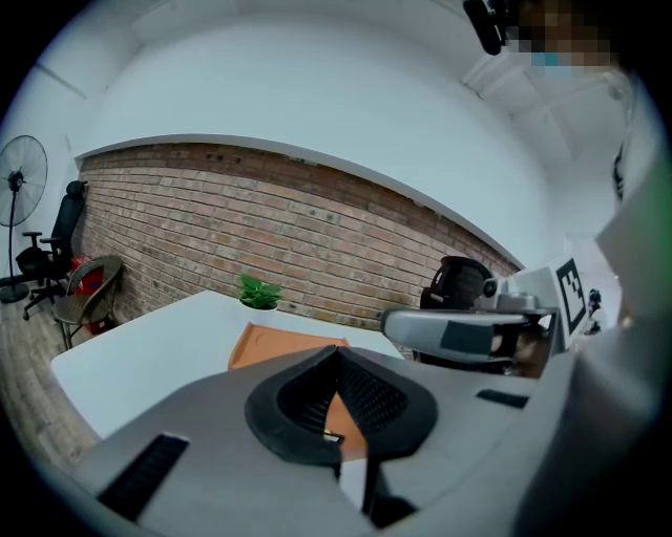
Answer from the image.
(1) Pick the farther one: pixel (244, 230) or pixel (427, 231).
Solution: pixel (427, 231)
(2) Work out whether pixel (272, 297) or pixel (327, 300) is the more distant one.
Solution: pixel (327, 300)
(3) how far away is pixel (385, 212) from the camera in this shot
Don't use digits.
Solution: seventy-nine centimetres
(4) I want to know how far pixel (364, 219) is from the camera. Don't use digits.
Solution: seventy-seven centimetres
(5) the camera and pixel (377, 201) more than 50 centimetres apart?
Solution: yes
